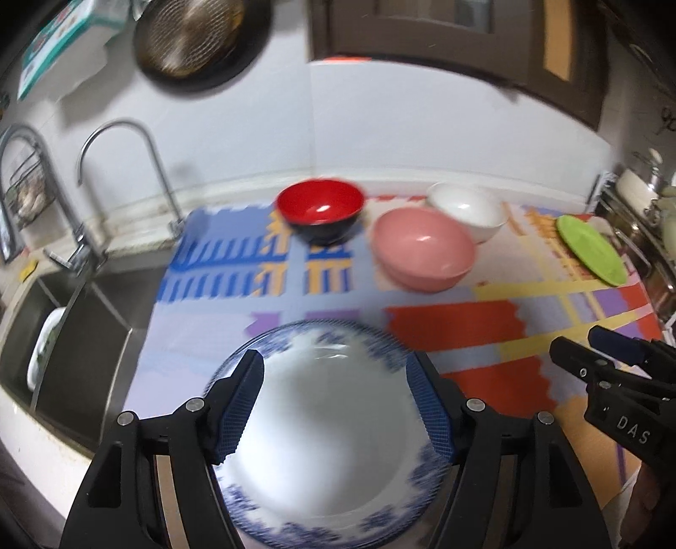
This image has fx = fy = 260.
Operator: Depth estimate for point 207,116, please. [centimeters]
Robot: around 29.7 centimeters
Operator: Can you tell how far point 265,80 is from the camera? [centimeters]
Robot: around 27.0 centimeters
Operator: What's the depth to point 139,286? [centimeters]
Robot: around 38.4 centimeters
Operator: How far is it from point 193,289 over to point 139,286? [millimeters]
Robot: around 203 millimeters
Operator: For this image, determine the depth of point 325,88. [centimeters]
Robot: around 29.0 centimeters
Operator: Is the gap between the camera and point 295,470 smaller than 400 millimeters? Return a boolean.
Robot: true
